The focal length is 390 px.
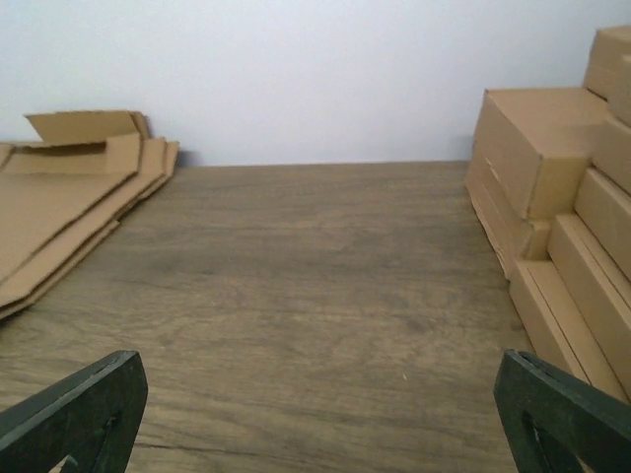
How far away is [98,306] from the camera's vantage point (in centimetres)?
32.1

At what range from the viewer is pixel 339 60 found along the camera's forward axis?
491mm

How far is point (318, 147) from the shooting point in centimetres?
56.1

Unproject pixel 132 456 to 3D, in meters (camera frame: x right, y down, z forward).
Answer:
(-0.102, 0.124, 0.214)

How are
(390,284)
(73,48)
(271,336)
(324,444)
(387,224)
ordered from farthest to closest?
(73,48) > (387,224) > (390,284) > (271,336) > (324,444)

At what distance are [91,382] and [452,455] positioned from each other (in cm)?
19.2

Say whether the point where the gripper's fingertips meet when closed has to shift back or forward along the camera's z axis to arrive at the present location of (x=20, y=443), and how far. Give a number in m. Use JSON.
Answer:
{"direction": "back", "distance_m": 0.034}

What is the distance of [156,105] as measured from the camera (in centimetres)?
55.7

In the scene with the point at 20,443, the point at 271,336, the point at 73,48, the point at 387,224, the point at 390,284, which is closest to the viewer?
the point at 20,443

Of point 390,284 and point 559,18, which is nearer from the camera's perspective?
point 390,284

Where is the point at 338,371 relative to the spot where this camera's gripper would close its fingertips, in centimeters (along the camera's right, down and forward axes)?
(1.5, 5.4, 15.6)

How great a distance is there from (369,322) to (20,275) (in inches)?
12.72

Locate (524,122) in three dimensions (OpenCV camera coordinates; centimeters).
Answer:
(17.5, -9.5, 31.8)

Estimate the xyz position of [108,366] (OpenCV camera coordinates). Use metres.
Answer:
(-0.045, 0.029, 0.085)

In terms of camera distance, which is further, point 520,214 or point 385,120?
point 385,120

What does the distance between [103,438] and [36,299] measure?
0.318 meters

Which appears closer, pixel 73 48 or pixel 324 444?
pixel 324 444

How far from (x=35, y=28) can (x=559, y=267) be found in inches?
26.57

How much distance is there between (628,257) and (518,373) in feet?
0.557

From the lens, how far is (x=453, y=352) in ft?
0.842

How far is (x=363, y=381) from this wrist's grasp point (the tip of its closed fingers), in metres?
0.162

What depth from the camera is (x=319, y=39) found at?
480mm

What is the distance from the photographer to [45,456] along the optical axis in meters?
0.067

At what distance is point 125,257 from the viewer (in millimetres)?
381

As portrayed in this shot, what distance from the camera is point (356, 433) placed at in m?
0.216

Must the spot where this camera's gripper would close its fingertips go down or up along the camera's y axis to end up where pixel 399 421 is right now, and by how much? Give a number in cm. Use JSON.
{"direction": "down", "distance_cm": 7.2}

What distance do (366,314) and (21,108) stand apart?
2.067ft
